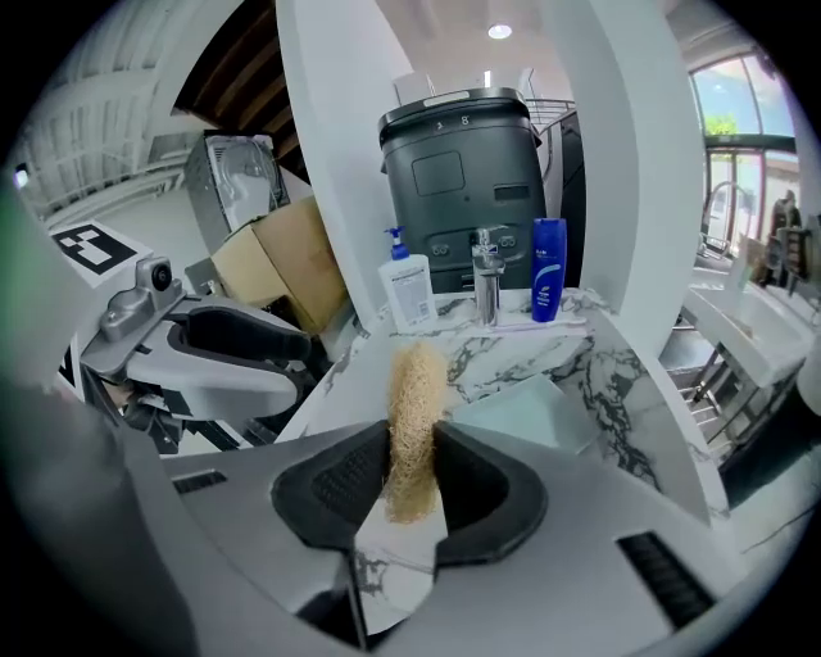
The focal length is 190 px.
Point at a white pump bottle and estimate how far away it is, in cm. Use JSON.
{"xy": [408, 290], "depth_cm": 34.1}
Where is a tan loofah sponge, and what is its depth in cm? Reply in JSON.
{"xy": [414, 417], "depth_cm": 9.9}
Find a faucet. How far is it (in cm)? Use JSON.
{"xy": [485, 277], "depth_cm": 30.0}
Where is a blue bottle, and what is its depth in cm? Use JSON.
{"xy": [549, 268], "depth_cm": 26.3}
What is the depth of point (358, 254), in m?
0.711
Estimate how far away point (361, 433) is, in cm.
8.5
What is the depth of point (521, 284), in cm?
63.9
